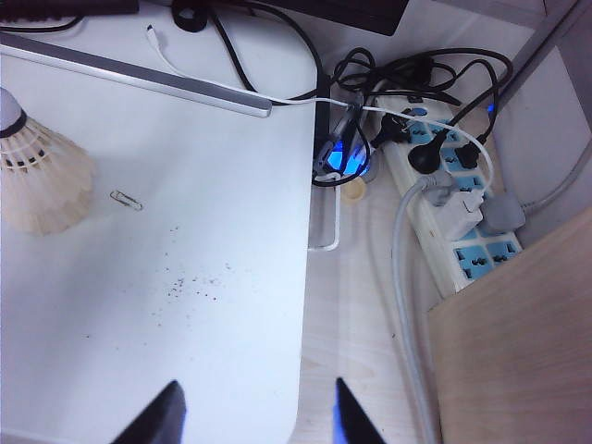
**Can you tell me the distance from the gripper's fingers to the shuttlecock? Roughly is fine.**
248 mm

